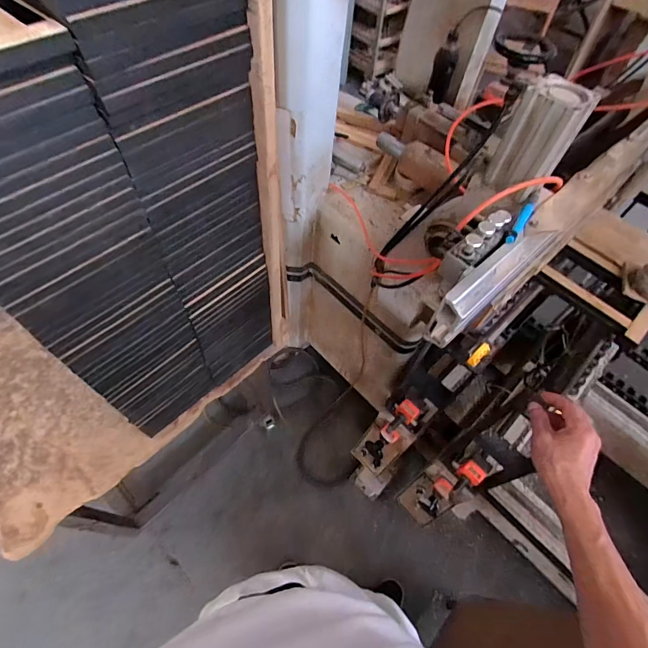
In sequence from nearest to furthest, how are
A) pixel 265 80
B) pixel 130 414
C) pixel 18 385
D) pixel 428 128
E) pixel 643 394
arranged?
pixel 265 80 → pixel 130 414 → pixel 18 385 → pixel 428 128 → pixel 643 394

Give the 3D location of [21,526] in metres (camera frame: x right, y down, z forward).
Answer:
(-0.602, 0.403, 0.729)

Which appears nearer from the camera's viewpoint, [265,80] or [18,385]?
[265,80]

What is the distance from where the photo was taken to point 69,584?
1219 mm

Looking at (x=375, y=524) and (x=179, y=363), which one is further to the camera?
(x=375, y=524)

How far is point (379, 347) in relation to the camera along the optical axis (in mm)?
1280

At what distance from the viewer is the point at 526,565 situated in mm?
1309

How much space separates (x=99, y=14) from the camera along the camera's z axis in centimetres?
30.4

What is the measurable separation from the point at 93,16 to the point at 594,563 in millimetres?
723

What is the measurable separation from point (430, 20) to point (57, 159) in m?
1.42

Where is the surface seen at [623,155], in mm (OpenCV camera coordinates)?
(492, -278, 604)

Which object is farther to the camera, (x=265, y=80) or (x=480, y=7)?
(x=480, y=7)

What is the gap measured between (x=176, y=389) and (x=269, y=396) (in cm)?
76.5

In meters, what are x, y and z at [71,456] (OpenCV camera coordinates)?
(-0.559, 0.292, 0.812)

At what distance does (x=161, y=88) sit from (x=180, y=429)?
72.8 centimetres

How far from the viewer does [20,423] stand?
33.69 inches

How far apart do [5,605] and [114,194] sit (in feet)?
4.81

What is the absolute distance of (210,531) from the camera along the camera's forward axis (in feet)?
4.45

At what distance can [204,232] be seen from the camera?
56.4cm

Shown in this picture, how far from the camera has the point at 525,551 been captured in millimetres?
1287

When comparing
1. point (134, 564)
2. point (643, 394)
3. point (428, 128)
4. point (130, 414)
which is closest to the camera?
point (130, 414)

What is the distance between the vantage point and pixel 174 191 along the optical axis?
478 mm

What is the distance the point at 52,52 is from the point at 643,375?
2.02 m
